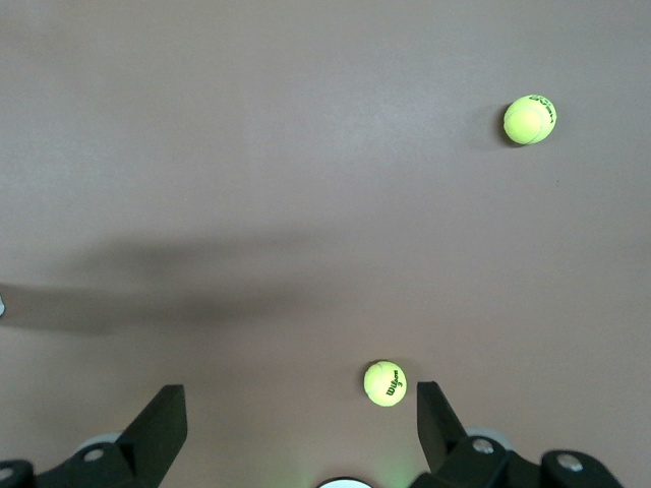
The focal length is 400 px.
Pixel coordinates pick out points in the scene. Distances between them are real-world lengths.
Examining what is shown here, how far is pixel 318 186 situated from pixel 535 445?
0.60m

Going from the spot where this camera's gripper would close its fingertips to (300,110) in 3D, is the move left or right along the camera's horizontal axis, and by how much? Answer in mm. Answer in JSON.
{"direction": "left", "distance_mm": 30}

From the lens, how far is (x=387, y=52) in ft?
1.87

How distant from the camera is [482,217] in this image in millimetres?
616

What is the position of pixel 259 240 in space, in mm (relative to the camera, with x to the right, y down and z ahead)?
(-108, -8, 627)

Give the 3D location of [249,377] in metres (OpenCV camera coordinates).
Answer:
(-0.134, 0.227, 0.674)

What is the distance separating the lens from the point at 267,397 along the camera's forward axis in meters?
0.68

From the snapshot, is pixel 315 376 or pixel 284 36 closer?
pixel 284 36

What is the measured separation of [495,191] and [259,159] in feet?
1.21

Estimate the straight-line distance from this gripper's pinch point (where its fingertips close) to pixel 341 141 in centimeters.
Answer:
48.4

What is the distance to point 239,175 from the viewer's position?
607 millimetres

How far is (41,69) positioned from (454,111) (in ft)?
2.02

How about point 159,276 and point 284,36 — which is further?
point 159,276

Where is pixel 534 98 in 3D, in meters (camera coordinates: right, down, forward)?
(0.284, -0.203, 0.536)

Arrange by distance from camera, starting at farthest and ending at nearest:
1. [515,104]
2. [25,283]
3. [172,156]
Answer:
[25,283] > [172,156] > [515,104]

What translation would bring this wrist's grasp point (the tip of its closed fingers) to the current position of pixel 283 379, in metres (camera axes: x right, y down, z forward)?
(-0.066, 0.171, 0.510)

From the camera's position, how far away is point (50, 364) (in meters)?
0.67

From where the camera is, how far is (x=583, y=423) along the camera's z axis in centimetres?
68.5

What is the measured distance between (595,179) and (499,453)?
641 millimetres

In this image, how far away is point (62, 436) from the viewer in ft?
2.29

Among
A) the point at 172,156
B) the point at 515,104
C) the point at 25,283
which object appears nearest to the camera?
the point at 515,104

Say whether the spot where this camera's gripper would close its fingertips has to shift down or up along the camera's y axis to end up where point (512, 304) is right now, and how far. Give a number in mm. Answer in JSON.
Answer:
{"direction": "down", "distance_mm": 37}

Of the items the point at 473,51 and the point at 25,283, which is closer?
the point at 473,51

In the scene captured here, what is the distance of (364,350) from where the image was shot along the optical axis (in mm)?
662

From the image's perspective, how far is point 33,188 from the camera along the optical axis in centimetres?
61.2

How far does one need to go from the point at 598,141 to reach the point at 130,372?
2.769ft

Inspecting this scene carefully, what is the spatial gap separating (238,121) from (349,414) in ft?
1.71
